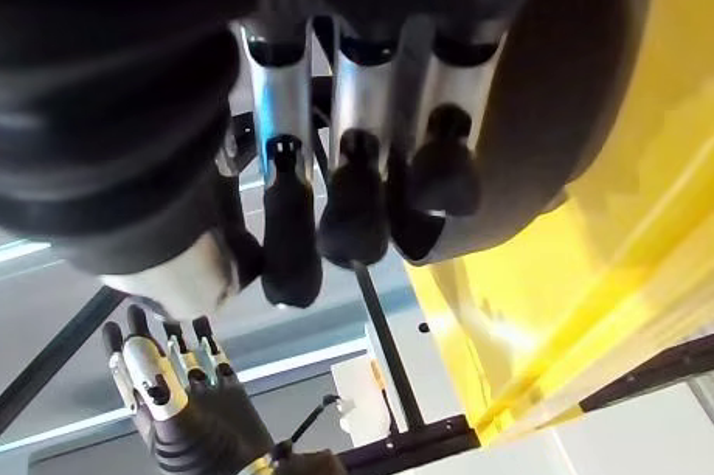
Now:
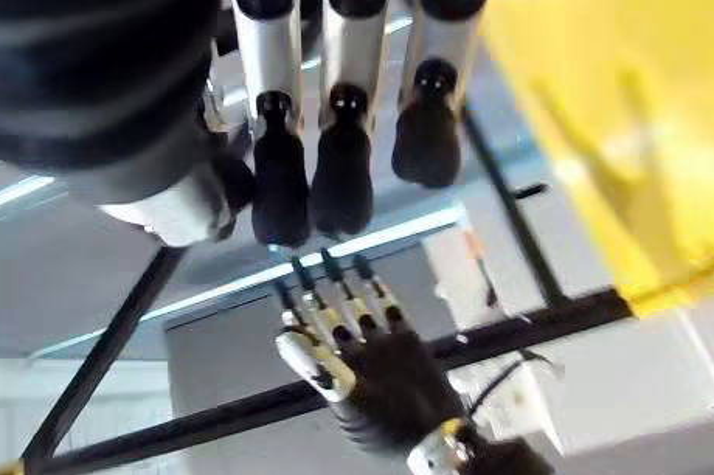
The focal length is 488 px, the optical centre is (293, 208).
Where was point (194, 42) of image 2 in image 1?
on the gripper
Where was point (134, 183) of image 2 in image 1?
on the gripper
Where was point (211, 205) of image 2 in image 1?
on the gripper
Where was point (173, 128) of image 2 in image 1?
on the gripper
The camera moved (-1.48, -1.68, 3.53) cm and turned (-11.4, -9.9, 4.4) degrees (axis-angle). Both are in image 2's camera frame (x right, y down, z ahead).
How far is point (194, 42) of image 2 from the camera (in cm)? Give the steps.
In image 1: it moves with the camera, so can't triangulate
Estimated depth: about 6.3 cm
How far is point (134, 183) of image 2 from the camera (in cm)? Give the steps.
In image 1: it moves with the camera, so can't triangulate
Estimated depth: about 7.0 cm
